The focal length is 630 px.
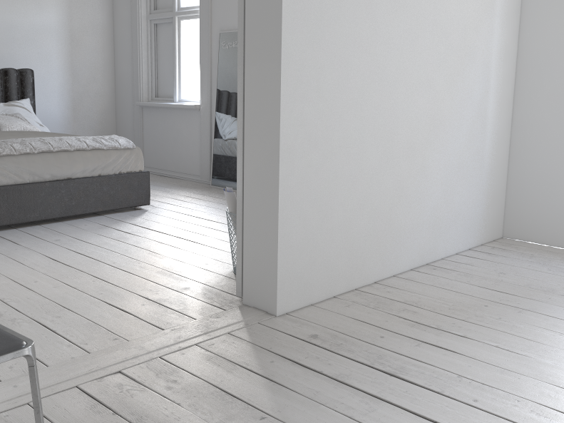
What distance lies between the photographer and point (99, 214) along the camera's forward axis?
16.4 ft

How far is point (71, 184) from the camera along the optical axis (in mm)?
4695

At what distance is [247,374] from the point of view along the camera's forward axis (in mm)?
2291

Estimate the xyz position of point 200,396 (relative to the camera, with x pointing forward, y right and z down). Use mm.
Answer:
(2122, -272, 619)

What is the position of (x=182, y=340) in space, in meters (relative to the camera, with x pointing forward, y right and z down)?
(2.56, -0.40, 0.52)

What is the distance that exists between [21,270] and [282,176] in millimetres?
1680

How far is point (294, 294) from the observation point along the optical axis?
116 inches

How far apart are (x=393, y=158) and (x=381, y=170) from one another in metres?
0.12

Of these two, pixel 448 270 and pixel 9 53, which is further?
pixel 9 53

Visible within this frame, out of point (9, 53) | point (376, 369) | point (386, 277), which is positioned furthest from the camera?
point (9, 53)

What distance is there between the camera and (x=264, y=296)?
291 cm

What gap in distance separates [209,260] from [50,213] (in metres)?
1.54

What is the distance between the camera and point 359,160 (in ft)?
10.3

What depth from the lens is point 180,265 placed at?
3.63 meters

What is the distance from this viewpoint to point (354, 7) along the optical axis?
9.67ft

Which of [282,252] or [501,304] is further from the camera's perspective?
[501,304]

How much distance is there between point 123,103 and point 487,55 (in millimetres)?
4849

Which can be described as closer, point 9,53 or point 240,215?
point 240,215

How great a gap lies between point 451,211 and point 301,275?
138cm

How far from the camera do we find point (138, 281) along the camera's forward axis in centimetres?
333

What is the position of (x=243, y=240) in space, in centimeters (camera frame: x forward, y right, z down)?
(296, -18, 14)

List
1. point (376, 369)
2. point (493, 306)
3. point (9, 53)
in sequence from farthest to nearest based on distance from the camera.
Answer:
1. point (9, 53)
2. point (493, 306)
3. point (376, 369)

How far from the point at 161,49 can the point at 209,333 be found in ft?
17.1
